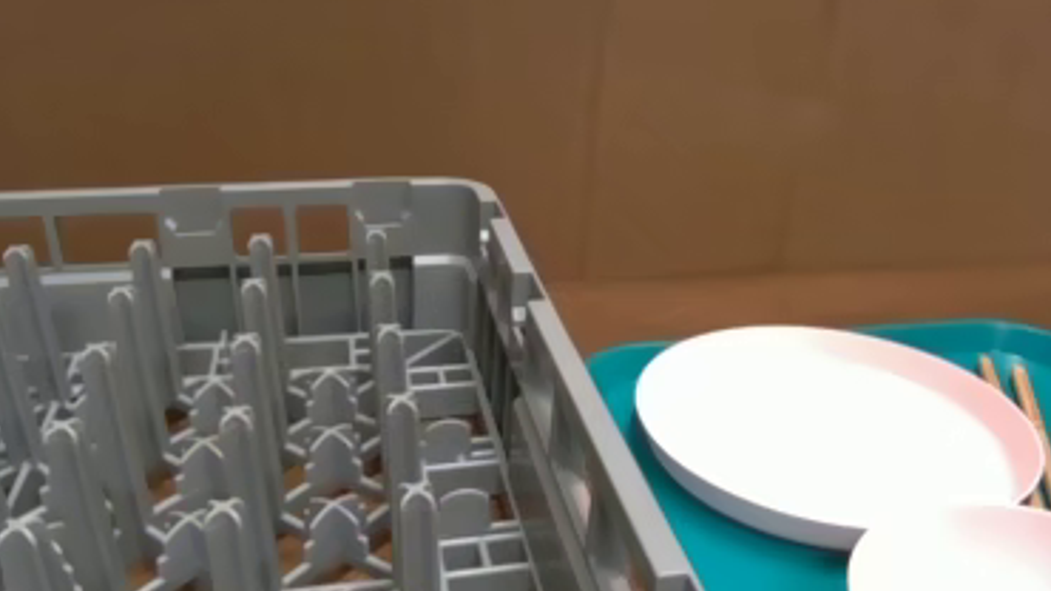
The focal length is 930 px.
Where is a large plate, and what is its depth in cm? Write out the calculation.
Position in the image: (822, 427)
Opposite edges: (649, 437), (1038, 437)
Apparent size = 1038 − 649 = 389 px
Real size ≈ 17.9 cm
Depth = focal length × real size ÷ apparent size = 930 × 17.9 ÷ 389 = 42.8 cm
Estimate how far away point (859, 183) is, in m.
0.627
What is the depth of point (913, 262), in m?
0.667
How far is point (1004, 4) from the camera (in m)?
0.582
